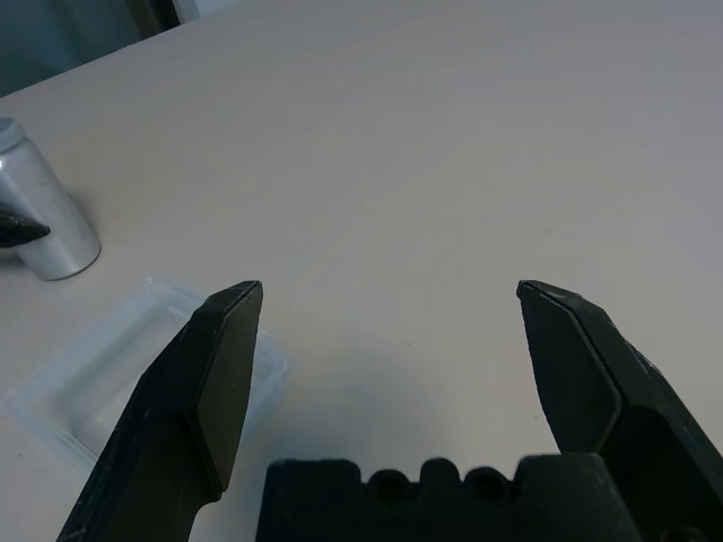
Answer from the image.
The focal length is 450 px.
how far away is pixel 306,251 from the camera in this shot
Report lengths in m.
Maybe 0.332m.
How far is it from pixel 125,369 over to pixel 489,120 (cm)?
Best guess: 37.9cm.
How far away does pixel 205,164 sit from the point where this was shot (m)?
0.453m from the camera.
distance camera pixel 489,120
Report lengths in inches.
It's about 17.0in away.
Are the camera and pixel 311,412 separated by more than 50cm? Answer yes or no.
No
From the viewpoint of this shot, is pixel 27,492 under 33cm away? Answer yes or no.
Yes
